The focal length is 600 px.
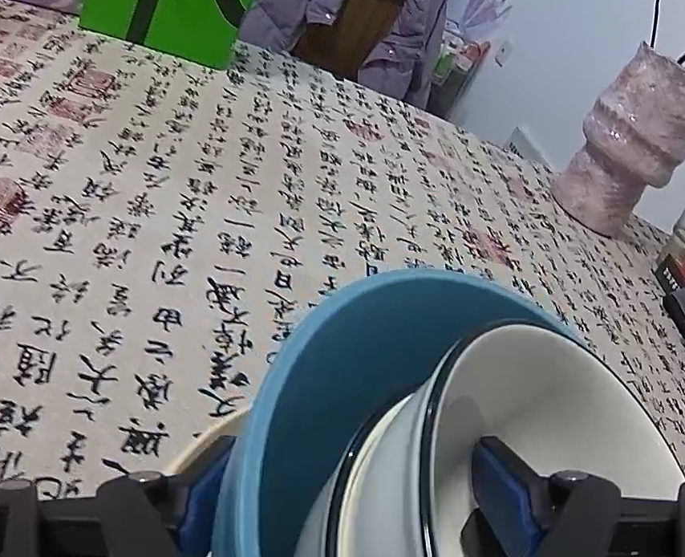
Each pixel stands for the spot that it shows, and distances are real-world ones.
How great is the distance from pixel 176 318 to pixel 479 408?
0.20 meters

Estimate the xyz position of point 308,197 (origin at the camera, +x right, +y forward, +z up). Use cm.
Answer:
(-2.7, 47.7, 6.5)

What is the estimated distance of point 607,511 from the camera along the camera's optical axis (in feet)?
0.27

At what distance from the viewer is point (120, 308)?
30.1cm

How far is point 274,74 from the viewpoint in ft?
2.21

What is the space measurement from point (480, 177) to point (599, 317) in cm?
23.3

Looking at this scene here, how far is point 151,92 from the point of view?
0.51 m

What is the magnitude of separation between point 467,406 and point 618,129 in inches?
25.39

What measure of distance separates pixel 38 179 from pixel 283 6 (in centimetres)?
98.3

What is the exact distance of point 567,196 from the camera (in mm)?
742

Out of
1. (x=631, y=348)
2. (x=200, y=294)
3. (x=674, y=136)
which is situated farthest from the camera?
(x=674, y=136)

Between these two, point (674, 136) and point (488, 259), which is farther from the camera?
point (674, 136)

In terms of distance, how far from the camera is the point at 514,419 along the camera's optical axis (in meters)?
0.16

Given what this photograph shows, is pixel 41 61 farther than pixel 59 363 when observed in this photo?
Yes

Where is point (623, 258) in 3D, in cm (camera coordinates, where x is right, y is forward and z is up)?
(35.7, 70.7, 2.7)

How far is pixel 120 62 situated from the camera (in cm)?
52.4

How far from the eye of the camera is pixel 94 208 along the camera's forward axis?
353mm

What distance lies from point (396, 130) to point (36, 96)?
41.1 cm

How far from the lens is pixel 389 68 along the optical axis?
1.26m

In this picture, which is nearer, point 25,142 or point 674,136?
point 25,142

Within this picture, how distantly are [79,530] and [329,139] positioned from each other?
0.53 m

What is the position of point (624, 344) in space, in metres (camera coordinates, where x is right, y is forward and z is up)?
(0.266, 0.521, -0.061)

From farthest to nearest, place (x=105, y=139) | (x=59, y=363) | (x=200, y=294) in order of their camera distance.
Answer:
1. (x=105, y=139)
2. (x=200, y=294)
3. (x=59, y=363)
